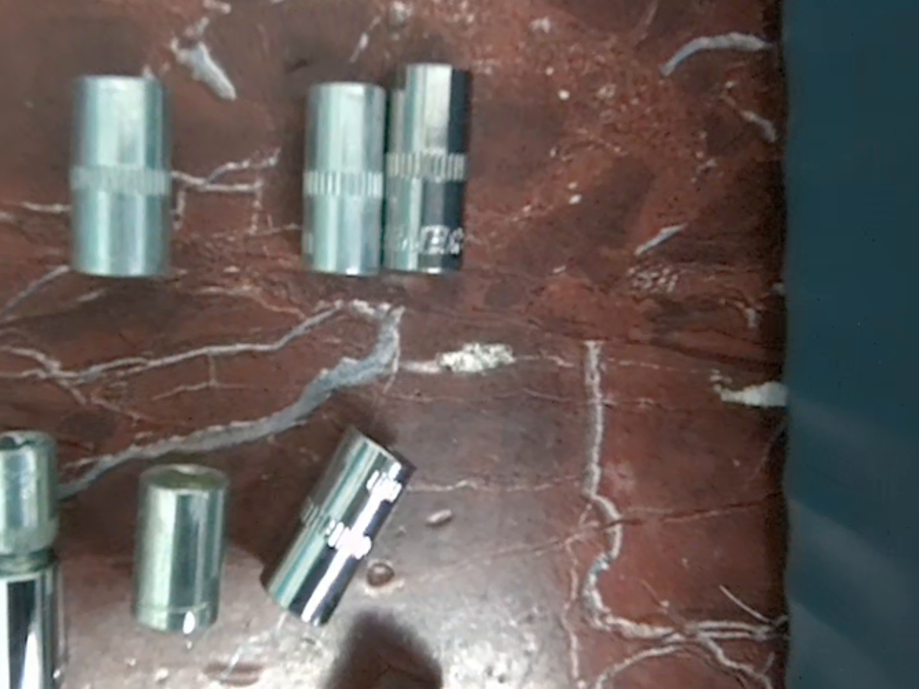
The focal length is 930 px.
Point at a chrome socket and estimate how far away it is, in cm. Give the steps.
Position in the image: (366, 476)
Edge pixels: (290, 611), (382, 448)
Apparent size = sqrt((382 - 290)^2 + (611 - 448)^2) = 187 px
Physical size: about 2.5 cm
Depth = focal length * physical size / apparent size = 930 * 2.5 / 187 = 12.4 cm
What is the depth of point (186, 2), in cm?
12.6
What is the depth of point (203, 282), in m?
0.131
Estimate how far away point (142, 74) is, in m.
0.126
